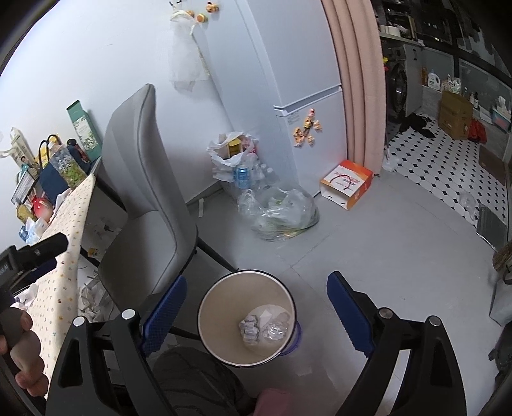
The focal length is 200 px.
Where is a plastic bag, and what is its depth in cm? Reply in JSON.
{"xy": [278, 211], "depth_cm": 88.2}
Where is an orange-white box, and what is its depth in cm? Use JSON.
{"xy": [349, 181], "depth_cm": 97.9}
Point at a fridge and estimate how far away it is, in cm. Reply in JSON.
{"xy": [269, 54], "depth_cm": 51.2}
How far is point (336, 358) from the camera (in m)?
0.577
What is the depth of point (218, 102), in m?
1.034
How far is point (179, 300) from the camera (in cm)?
9.8
